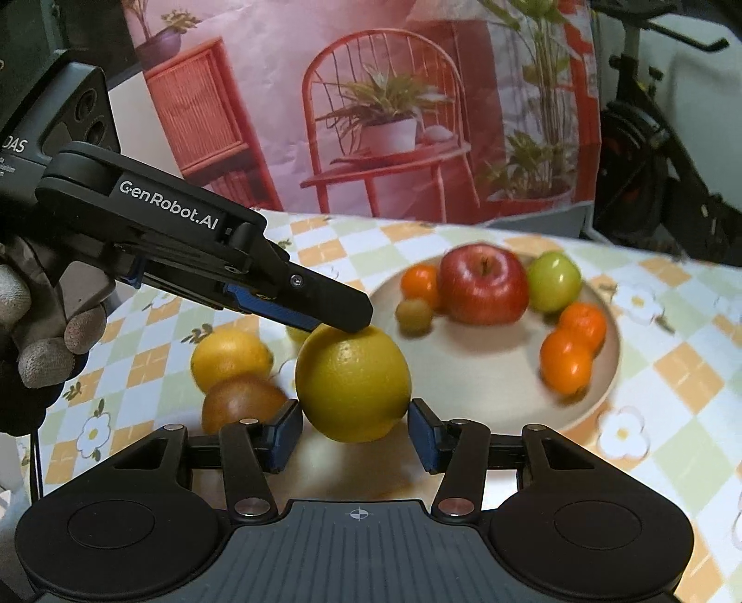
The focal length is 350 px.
> If the two objects switched spots, which would shift right in the camera's view, the yellow-orange fruit seen at <231, 360> or the green fruit seen at <554, 283>?
the yellow-orange fruit
> After mirroring the image top-to-bottom, is the red apple on the left or right side?
right
> Would a block dropped immediately to the image-left of the yellow-orange fruit seen at <231, 360> crowd the space between the yellow-orange fruit seen at <231, 360> and the red apple?
no
